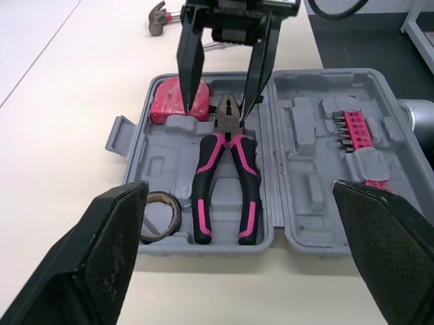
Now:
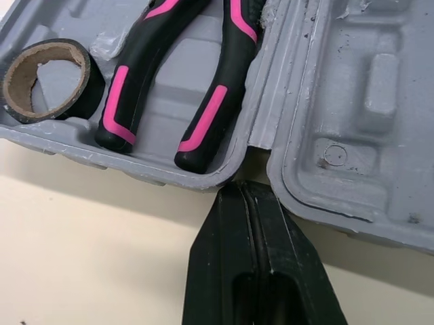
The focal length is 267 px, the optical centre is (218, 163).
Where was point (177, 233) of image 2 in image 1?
[163, 272]
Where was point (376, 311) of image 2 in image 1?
[259, 287]
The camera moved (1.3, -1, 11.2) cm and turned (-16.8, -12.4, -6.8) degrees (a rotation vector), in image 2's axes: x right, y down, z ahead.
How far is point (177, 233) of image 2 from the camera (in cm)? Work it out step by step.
In image 1: (163, 272)
Lens distortion: small
With the camera's turn undone = (163, 272) rotated by (16.8, 12.4, 6.8) degrees = (217, 184)
Parallax in y = 184 - 233 = -49 px
Pixels from centre = 184 - 163 = 21 px
Depth = (focal length * move down - pixels from centre * move ahead) / parallax = (267 * (-1) - 21 * 11.2) / (-49) = (-267 - 235.2) / (-49) = -502.2 / (-49) = 10.2 cm
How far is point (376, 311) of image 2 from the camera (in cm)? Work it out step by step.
In image 1: (259, 287)
Lens distortion: small
With the camera's turn undone = (259, 287) rotated by (16.8, 12.4, 6.8) degrees = (305, 212)
Parallax in y = 212 - 311 = -99 px
Pixels from centre = 212 - 163 = 49 px
Depth = (focal length * move down - pixels from centre * move ahead) / parallax = (267 * (-1) - 49 * 11.2) / (-99) = (-267 - 548.8) / (-99) = -815.8 / (-99) = 8.2 cm
